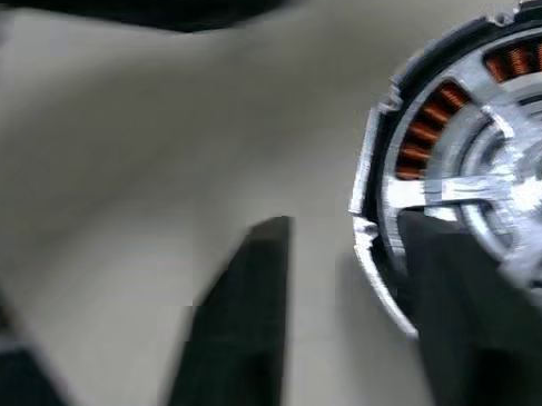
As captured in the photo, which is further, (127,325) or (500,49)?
(127,325)

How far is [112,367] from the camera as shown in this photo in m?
0.133

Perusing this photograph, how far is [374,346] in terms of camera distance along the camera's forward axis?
0.119 m

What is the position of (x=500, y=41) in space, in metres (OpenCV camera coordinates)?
(0.054, -0.038, 0.098)

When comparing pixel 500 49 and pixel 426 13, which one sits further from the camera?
pixel 426 13

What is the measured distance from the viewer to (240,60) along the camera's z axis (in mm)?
151

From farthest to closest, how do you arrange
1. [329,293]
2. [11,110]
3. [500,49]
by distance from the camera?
[11,110] > [329,293] > [500,49]

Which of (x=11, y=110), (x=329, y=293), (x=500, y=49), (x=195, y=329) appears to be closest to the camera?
(x=195, y=329)

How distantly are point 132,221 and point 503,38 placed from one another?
0.118 metres

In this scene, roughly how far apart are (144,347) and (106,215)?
4.4cm

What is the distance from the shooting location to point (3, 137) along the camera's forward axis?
163 mm

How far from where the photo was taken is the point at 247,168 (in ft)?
0.461

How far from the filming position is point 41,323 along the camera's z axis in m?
0.141

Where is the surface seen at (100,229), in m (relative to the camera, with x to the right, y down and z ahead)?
(-0.055, 0.009, 0.146)

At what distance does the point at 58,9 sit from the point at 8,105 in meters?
0.087

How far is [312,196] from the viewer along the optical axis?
0.436 ft

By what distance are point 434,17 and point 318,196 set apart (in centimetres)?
7.2

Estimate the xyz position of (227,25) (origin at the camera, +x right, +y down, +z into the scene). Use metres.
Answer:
(-0.011, -0.045, 0.109)

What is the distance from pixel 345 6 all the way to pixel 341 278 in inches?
3.67

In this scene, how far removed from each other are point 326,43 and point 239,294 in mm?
104

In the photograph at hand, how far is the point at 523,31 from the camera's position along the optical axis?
0.316 feet

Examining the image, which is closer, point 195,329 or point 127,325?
point 195,329

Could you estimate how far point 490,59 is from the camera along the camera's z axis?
0.334 ft
